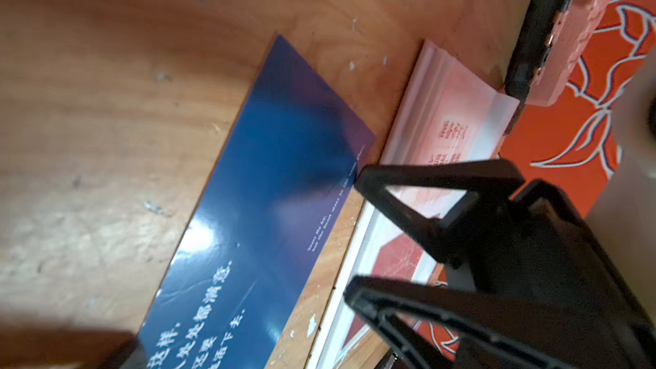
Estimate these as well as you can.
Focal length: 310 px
The off-center distance of the navy blue card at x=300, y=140 from the gripper centerline is 0.1 centimetres to the right.
To line up on the navy blue card, the camera view shows the gripper should go up.
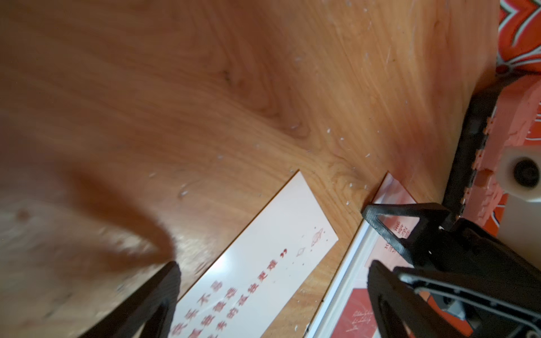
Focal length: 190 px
The off-center distance of the white card at x=239, y=296 from the gripper centerline is 2.4 centimetres to the left.
To line up on the white card at x=239, y=296, the camera view shows the gripper should go down.
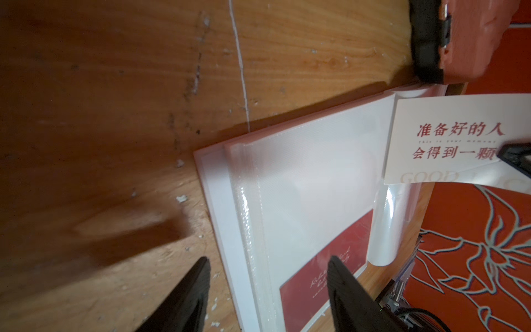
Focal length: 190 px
The off-center distance of the white card from the gripper centerline is 18.2 centimetres to the right.
To line up on the white card, the camera view shows the gripper should go up.
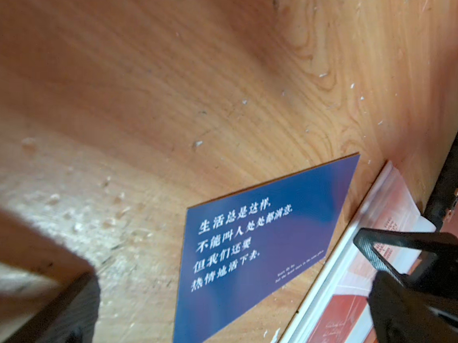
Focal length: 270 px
The off-center distance of the navy blue card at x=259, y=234 from the gripper centerline is 1.5 centimetres to the right.
